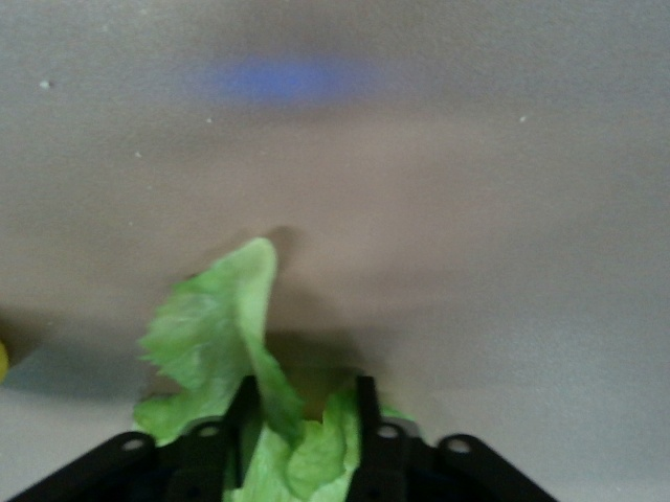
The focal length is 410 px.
<question>If I'm looking through this camera, how far away is the spot at (254,44) (millimeters)? No need to be exact. Return JSON.</question>
<answer>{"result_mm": 94}</answer>
<question>Judging from the image, how far is the green lettuce leaf at (210,335) from the spot at (410,197) (millimeters)? No need to be exact. Return JSON.</question>
<answer>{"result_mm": 78}</answer>
<question>If I'm looking through this camera, how far away is the green lettuce leaf at (210,335) (millimeters)? No need to be exact. Return JSON.</question>
<answer>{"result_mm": 132}</answer>
<question>Could you estimate how far the spot at (384,294) is from the camera (millimeters)? No need to be exact. Return JSON.</question>
<answer>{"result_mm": 135}</answer>
